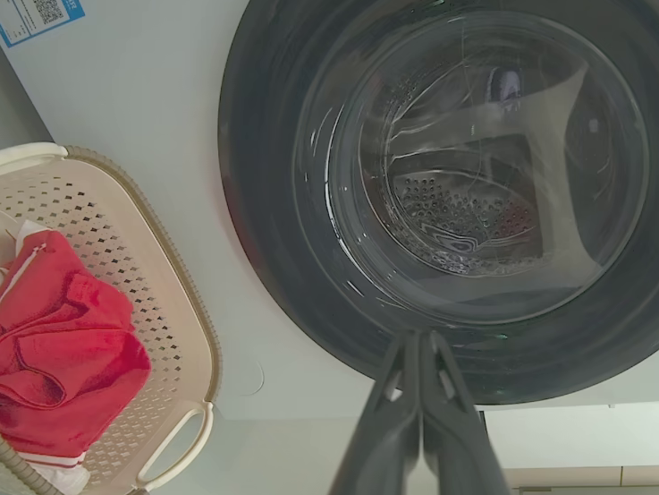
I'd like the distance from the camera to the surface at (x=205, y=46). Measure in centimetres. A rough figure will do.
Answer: 36cm
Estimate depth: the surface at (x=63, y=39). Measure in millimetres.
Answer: 389mm
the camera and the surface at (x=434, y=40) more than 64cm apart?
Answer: no
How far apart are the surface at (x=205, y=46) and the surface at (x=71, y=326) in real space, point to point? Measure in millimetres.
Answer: 219mm
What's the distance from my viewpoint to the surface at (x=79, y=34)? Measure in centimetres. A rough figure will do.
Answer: 38cm
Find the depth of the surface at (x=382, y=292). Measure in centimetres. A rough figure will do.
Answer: 42cm
